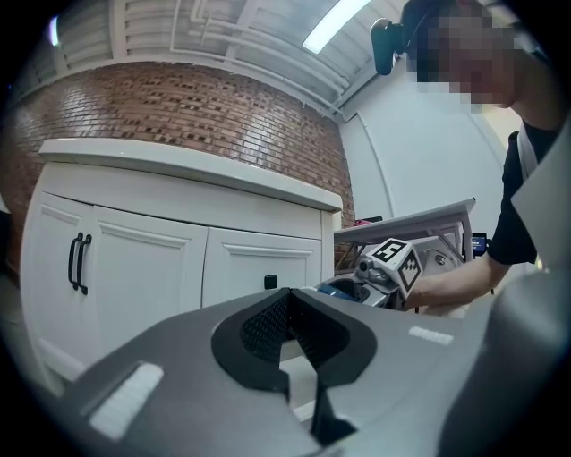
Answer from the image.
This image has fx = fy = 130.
camera depth of the surface at column 230, row 274: 10.1 inches
relative depth the surface at column 180, row 122 wrt the surface at column 247, row 206: 18.7 inches
depth gap the surface at column 227, row 194 vs the surface at column 381, row 286: 5.3 inches
the surface at column 175, row 290 z-depth: 8.0 inches
the surface at column 339, row 283 distance to camera: 7.9 inches
